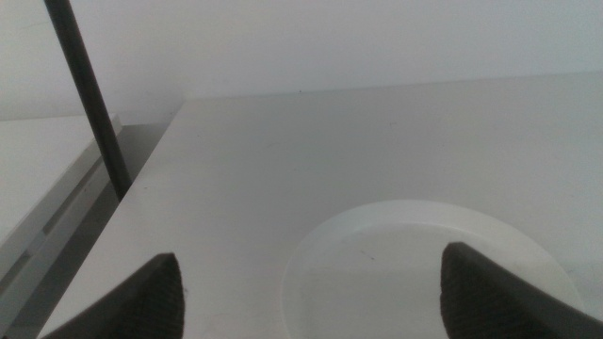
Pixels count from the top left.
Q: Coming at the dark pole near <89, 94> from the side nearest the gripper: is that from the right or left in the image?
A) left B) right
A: B
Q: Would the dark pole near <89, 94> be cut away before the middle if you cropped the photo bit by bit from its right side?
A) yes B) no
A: B
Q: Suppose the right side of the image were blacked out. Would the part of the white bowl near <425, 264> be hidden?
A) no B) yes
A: B
